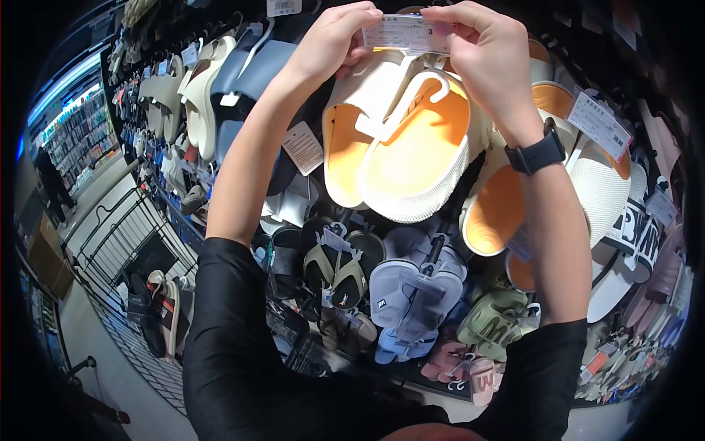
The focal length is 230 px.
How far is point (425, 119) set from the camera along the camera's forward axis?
9.67 inches

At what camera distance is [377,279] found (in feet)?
1.614

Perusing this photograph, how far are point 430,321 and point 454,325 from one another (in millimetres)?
306

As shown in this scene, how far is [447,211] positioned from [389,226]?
0.134 metres

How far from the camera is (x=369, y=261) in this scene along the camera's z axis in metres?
0.520

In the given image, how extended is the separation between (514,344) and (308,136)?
0.426 metres

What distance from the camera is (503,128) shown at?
0.148 m

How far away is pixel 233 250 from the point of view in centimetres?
24.3

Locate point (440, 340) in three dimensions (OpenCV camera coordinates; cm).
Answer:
(30.4, 46.4, 69.5)

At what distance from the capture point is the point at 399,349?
67.2 cm

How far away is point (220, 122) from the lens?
1.079ft

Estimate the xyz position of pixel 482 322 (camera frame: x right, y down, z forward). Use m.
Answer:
(0.287, 0.248, 0.418)

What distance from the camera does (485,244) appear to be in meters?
0.298

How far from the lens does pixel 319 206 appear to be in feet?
1.942

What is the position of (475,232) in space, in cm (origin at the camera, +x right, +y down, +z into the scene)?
(17.6, 2.6, 30.5)
